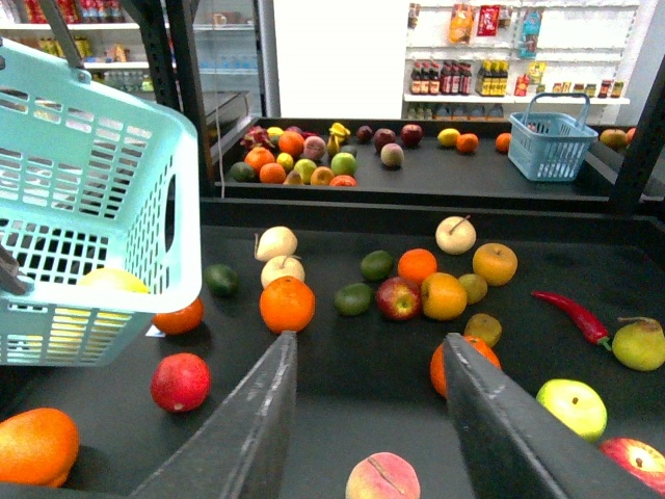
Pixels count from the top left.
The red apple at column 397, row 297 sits 29 inches from the camera.
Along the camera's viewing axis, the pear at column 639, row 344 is 25 inches out.
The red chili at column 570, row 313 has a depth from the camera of 30 inches.
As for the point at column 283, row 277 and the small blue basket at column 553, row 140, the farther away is the small blue basket at column 553, row 140.
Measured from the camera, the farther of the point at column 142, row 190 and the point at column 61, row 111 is the point at column 142, row 190.
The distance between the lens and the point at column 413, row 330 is 29 inches.
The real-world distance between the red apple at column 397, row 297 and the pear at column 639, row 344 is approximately 15 inches.
